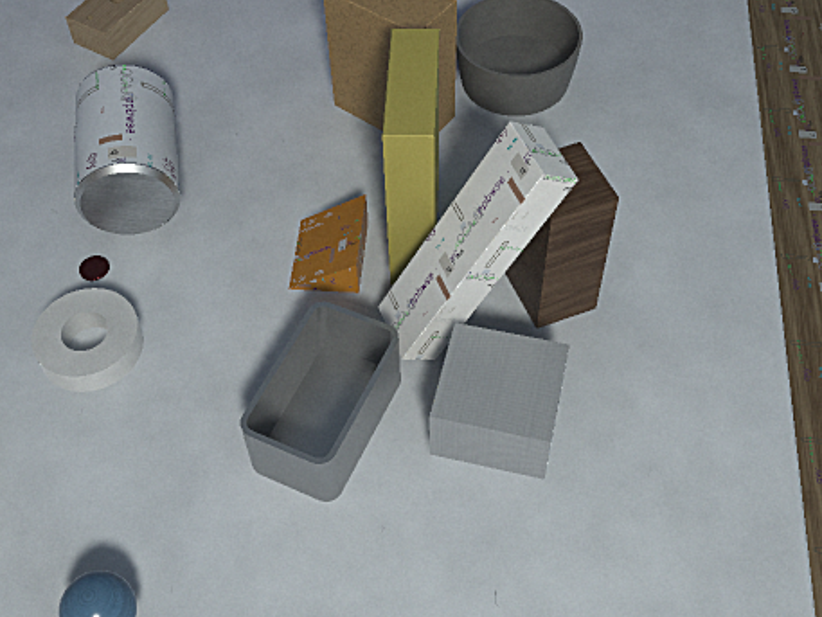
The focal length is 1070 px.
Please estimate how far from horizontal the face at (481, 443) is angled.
90 deg
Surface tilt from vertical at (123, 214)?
0 deg
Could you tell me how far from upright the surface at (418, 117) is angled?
90 deg
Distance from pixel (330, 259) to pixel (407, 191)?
10 cm
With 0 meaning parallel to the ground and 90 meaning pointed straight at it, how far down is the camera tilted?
55 deg
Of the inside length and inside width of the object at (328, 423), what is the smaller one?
5 cm
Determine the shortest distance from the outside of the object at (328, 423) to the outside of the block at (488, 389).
3 cm
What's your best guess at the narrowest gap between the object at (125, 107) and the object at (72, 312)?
6 cm
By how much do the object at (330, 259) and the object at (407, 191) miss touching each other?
2 cm
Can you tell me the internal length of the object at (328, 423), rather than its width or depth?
10 cm
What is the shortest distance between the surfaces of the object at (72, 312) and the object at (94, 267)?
2 cm
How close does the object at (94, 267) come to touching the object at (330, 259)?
13 cm
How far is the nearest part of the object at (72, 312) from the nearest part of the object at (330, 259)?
10 cm
